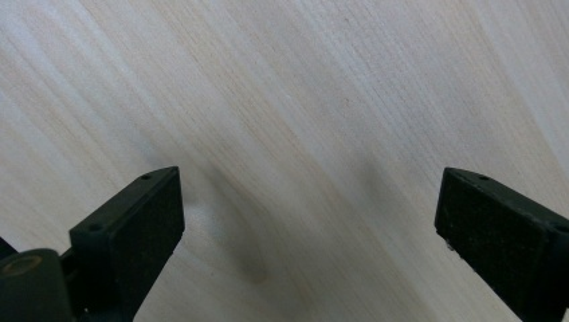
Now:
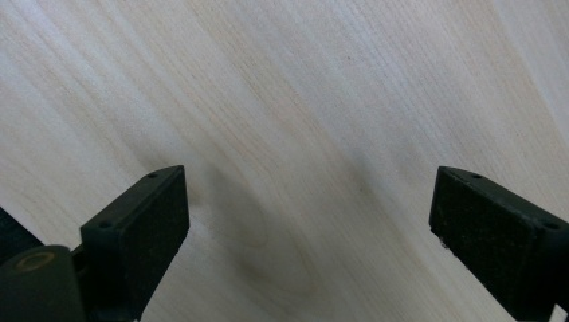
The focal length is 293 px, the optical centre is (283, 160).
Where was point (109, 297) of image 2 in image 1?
on the gripper
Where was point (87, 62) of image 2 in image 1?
[91, 107]
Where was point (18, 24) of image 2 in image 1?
[26, 74]
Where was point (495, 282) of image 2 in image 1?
on the gripper
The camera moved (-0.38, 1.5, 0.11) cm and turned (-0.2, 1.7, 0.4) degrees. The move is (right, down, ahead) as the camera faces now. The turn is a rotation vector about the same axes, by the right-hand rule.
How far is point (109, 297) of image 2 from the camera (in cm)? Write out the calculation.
Same point in image 1: it moves with the camera, so can't triangulate
Depth ≈ 5.9 cm
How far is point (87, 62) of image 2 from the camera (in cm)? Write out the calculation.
Same point in image 1: (91, 107)
Lens distortion: small
Without the rotation = (91, 107) rotated by (0.2, -1.7, -0.4) degrees = (78, 106)
Shift in y = 106 − 62 = 44 px
Pixels from centre = 106 − 160 = -54 px
Depth = (focal length × move down − pixels from centre × move ahead) ÷ shift = (293 × 1.5 − (-54) × 0.11) ÷ 44 = (439.5 − (-5.94)) ÷ 44 = 445.44 ÷ 44 = 10.1 cm
